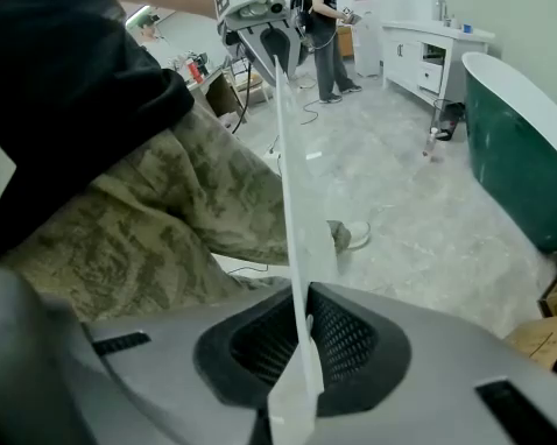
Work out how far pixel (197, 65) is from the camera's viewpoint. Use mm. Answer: 1204 millimeters
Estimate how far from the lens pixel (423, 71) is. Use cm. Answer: 85.3 centimeters
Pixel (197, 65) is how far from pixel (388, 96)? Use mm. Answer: 2021 millimeters
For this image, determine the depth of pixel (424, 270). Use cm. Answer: 72.9 centimeters
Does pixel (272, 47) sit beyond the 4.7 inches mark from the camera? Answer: Yes
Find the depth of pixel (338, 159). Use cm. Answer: 125.5 centimeters
